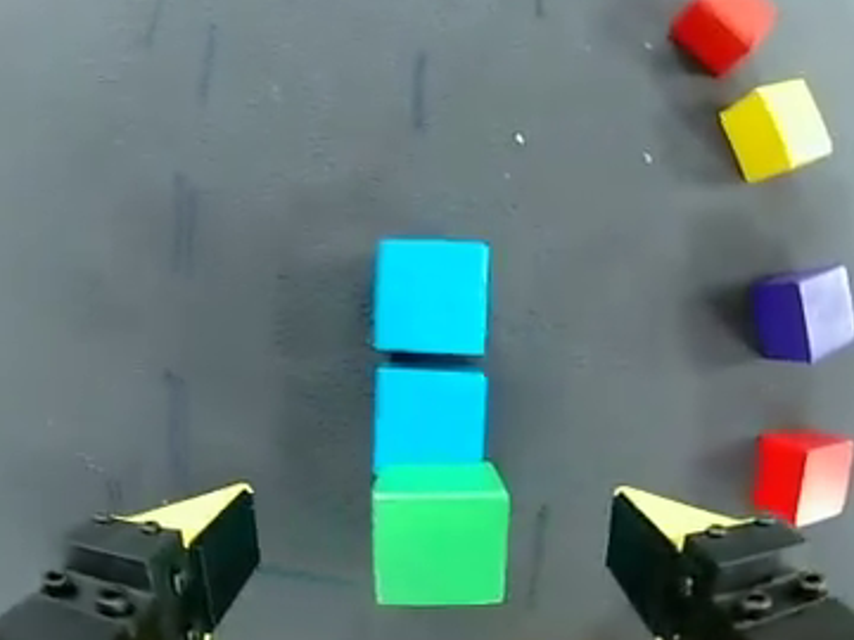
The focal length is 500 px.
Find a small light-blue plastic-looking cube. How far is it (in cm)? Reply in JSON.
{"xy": [432, 278], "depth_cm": 13.5}
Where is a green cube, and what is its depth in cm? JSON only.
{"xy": [437, 513], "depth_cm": 10.5}
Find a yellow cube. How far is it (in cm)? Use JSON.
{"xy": [774, 129], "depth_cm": 14.1}
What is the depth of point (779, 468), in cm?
15.2
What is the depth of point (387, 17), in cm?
16.8
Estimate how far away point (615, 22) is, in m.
0.170
